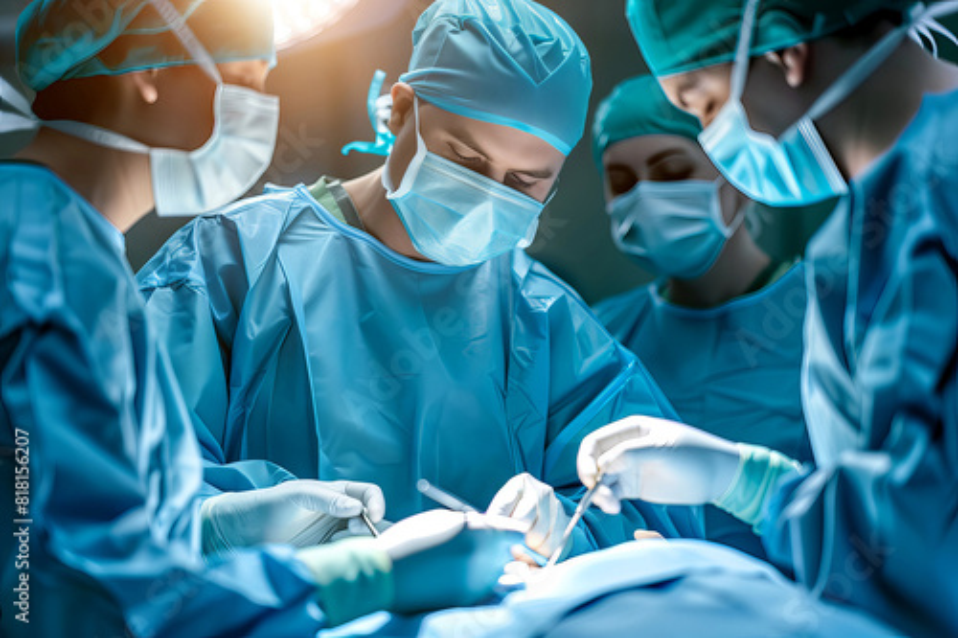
Q1. I want to know how far the surgeon wearing green cap seen at [700, 286] is from the latex glove seen at [288, 514]. Report lengths in feet. Return JSON.
A1. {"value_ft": 2.4}

Q2. I want to know how far the surgical cap seen at [638, 115] is from the surgical mask seen at [458, 209]. Report lengths in feet. Return JSON.
A2. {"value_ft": 1.5}

Q3. I want to know how far the surface at [414, 546] is from the surface at [282, 324]. Report lengths in feet. Return JSON.
A3. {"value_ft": 1.0}

Q4. I want to know how far the surface at [297, 324] is from the surface at [853, 227]. Report lengths in feet. Return JSON.
A4. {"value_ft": 1.8}

Q5. How far back from the lens is the surgical mask seen at [458, 209] (feet)? Return JSON.
A5. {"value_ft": 4.6}

